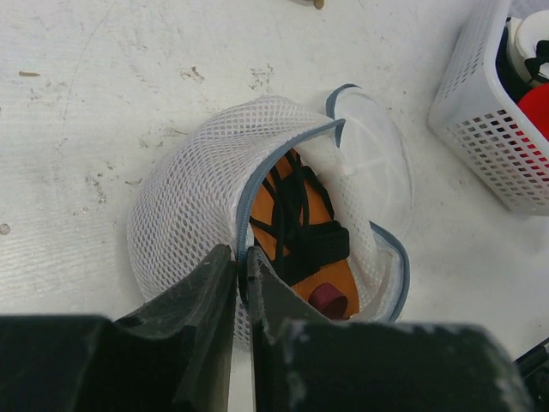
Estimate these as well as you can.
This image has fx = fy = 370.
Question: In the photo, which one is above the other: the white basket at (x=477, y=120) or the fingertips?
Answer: The white basket at (x=477, y=120)

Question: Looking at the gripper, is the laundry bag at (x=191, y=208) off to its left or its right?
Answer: Left

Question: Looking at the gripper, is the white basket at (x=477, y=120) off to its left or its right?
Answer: Right

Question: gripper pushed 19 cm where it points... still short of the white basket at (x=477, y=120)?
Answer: Yes

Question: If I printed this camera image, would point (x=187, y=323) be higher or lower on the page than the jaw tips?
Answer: Lower

